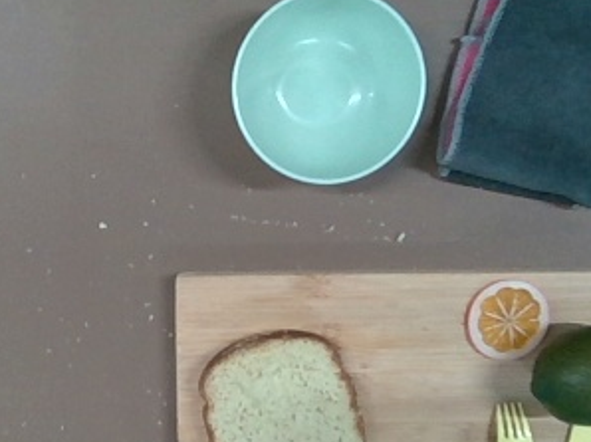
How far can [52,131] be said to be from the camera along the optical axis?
522mm

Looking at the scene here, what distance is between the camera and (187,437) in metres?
0.550

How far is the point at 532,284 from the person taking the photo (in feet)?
1.856

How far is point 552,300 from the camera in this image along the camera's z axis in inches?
22.38

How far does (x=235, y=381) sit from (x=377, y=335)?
0.107 metres

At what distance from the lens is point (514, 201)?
22.49 inches

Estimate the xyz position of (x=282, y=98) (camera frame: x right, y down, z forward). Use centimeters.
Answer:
(-1.0, -8.2, 52.9)

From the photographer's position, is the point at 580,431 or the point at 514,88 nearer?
the point at 514,88

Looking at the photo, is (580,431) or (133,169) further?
(580,431)

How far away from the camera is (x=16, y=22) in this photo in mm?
510

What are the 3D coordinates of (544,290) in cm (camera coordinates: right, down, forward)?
(17.1, 5.0, 56.8)

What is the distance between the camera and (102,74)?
522 millimetres

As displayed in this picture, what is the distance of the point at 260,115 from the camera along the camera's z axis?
0.517m

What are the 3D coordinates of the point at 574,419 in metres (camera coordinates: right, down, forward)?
(0.181, 0.132, 0.532)

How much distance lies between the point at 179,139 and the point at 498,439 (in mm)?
312

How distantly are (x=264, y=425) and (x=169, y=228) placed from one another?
6.07 inches

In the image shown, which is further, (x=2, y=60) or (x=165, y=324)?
(x=165, y=324)

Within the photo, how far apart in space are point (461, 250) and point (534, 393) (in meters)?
0.109

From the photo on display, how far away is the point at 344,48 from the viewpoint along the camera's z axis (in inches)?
20.57

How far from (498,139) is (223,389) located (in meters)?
0.251

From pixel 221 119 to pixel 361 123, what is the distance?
0.095 metres
